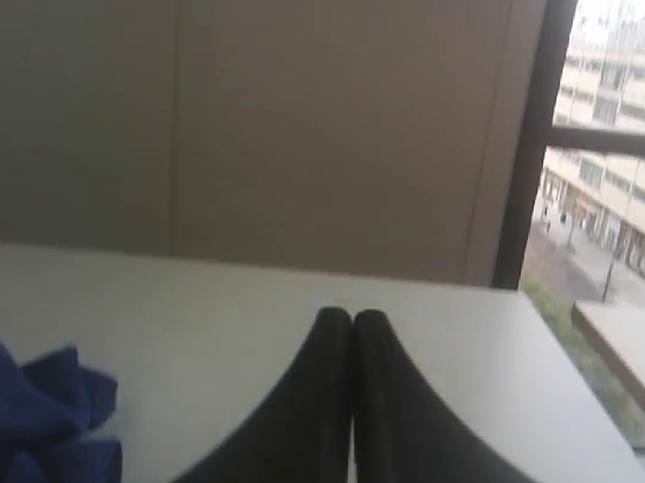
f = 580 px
<question>left or right of the jaws: the blue towel @ (x=38, y=430)</question>
<answer>From what I can see, left.</answer>
<question>how far is the blue towel @ (x=38, y=430) in front of gripper along the direction its pointing</question>
<answer>Something like 7.4 inches.</answer>
